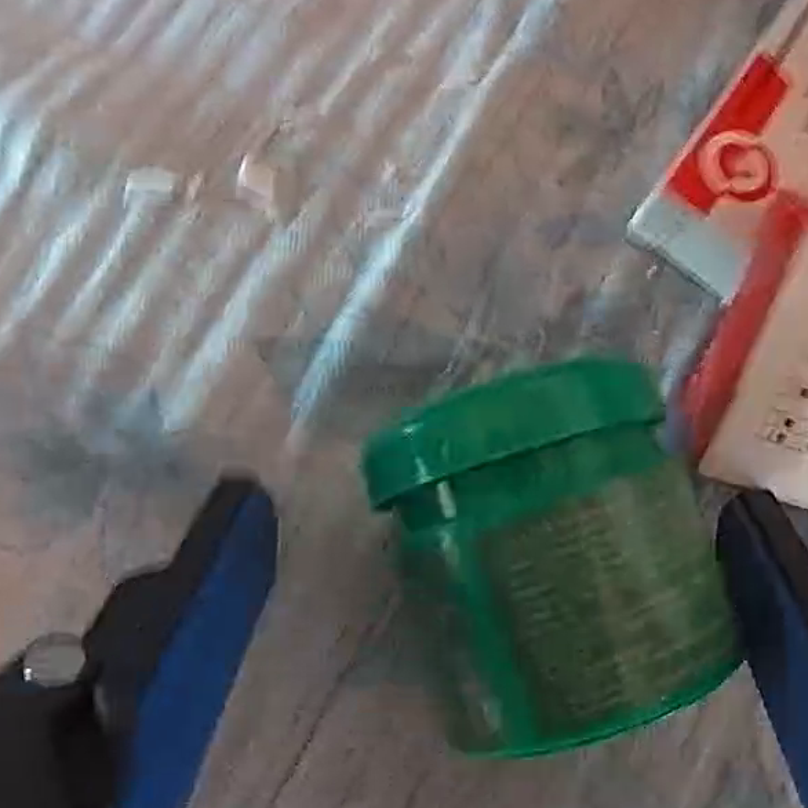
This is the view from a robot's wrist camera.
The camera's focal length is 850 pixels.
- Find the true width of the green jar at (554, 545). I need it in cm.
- 3.6 centimeters
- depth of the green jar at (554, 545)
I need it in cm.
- 8.8 centimeters
